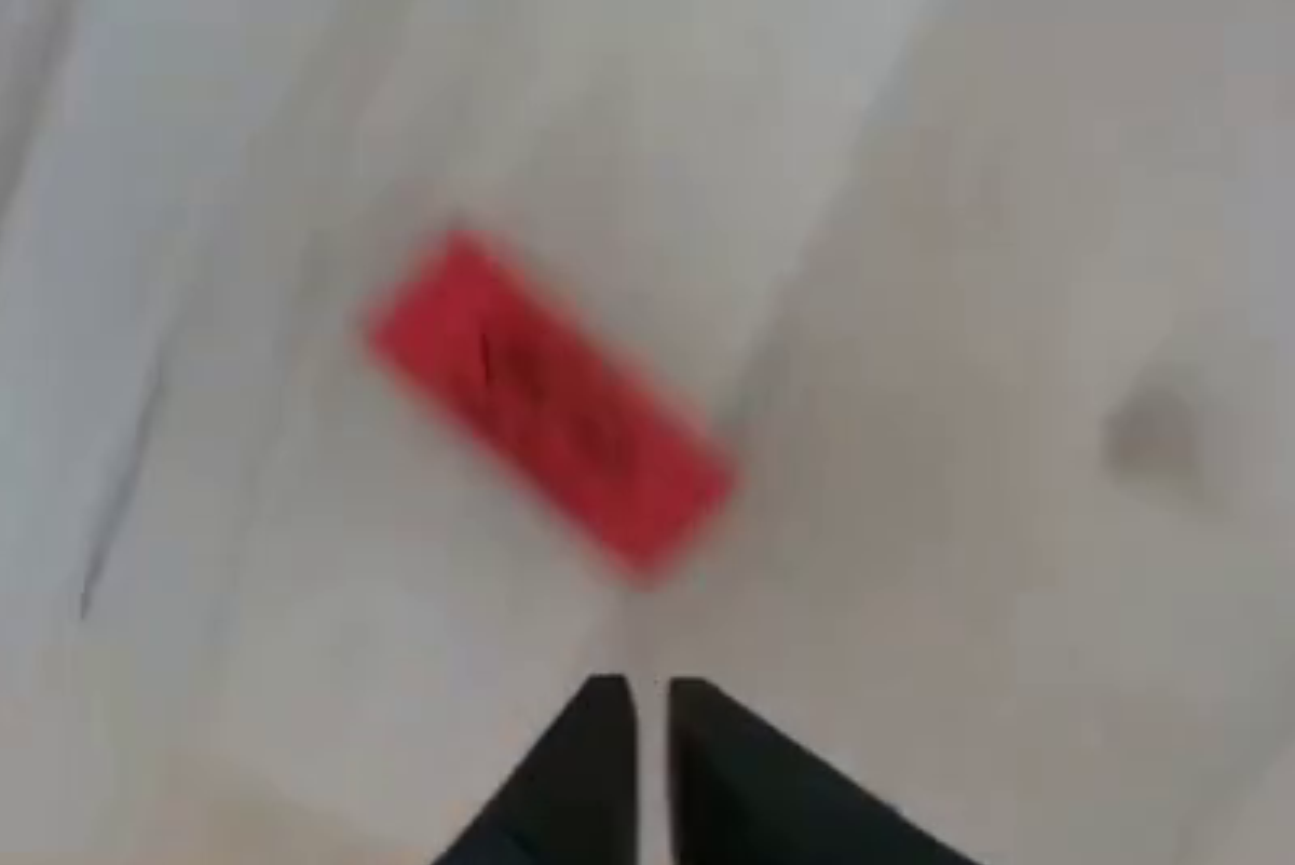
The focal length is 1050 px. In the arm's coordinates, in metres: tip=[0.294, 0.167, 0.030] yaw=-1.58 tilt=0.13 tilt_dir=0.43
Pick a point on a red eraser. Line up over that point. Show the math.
Red eraser: pixel (496, 357)
Going straight down, the gripper lands at: (644, 627)
Gap right in the picture ≈ -0.019 m
Gap up in the picture ≈ 0.036 m
Picture right, in the arm's axes = (cos(yaw), sin(yaw)) = (cos(-1.58), sin(-1.58)) = (-0.009, -1.000)
Picture up, in the arm's axes = (-sin(yaw), cos(yaw)) = (1.000, -0.009)
Move = gap right × picture right + gap up × picture up = -0.019 × (-0.009, -1.000) + 0.036 × (1.000, -0.009) = (0.036, 0.019) m
Goal = tip + move = (0.294, 0.167) + (0.036, 0.019) = (0.330, 0.186) m
Distance to move = √(0.036² + 0.019²) = 0.041 m
Lined up before the move (within 0.02 m)? 0.041 ≥ 0.02, so no
